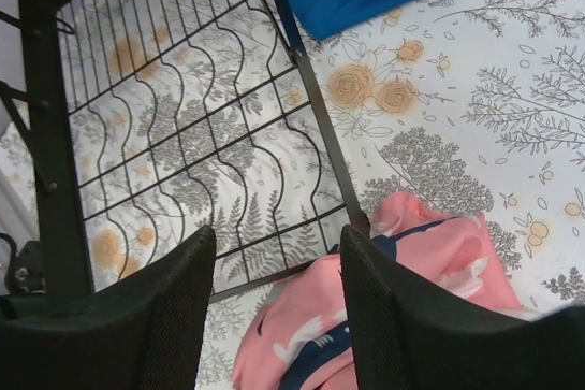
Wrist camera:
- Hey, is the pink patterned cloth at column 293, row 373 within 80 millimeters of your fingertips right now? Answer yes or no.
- No
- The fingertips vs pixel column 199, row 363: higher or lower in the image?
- Higher
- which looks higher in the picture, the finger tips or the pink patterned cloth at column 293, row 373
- The finger tips
